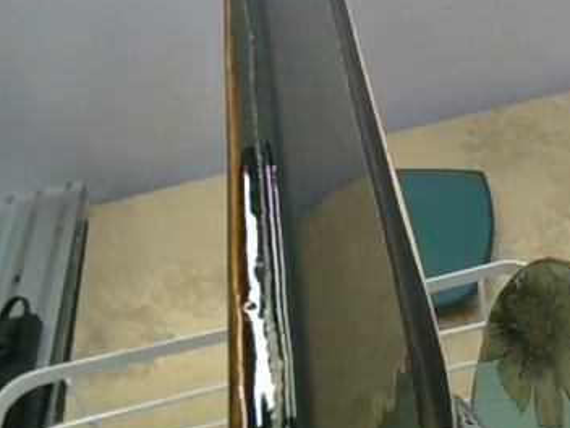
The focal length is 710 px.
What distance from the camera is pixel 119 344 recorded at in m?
0.588

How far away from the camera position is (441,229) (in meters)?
0.581

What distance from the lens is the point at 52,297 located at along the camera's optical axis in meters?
0.648

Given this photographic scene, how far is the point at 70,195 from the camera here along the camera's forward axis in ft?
2.546

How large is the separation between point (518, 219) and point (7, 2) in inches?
19.30

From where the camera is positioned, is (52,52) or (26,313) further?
(52,52)

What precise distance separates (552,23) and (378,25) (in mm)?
194

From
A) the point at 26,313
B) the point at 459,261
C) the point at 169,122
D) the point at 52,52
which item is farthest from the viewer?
the point at 169,122

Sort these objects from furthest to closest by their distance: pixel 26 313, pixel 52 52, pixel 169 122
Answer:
pixel 169 122 > pixel 52 52 > pixel 26 313

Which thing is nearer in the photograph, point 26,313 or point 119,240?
point 26,313

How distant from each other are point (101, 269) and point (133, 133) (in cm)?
15.6

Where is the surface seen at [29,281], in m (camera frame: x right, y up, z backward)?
(-0.222, -0.060, -0.673)

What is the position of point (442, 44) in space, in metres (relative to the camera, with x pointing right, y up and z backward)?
(0.167, 0.179, -0.728)

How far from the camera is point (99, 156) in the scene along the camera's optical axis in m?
0.766

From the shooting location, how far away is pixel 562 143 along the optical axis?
2.212 ft

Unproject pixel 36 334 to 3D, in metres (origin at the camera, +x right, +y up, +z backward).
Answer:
(-0.194, -0.097, -0.600)

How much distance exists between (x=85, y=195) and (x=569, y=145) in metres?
0.504

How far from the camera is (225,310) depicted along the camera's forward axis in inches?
23.26

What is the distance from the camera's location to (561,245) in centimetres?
56.0

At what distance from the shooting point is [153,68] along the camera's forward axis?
2.352ft

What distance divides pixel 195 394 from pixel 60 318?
0.187m

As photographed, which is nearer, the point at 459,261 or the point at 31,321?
the point at 459,261

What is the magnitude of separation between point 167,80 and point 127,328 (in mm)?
257
